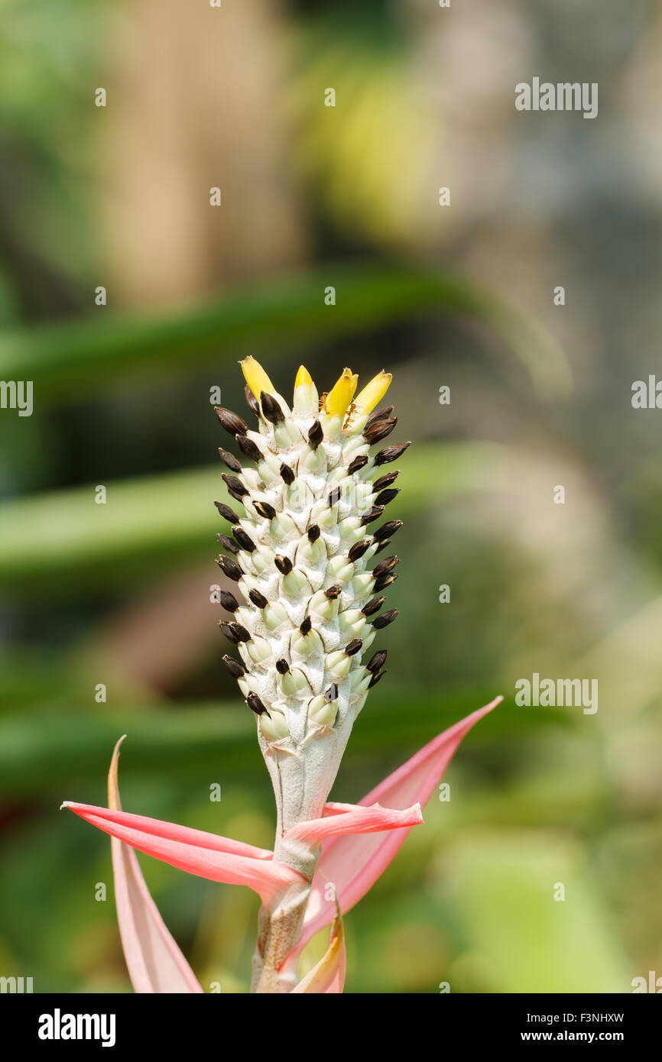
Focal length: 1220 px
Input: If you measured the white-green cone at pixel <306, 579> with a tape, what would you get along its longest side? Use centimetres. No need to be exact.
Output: Approximately 12 cm
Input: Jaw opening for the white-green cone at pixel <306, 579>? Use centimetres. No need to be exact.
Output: Approximately 4 cm
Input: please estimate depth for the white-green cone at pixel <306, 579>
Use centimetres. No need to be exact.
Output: Approximately 28 cm
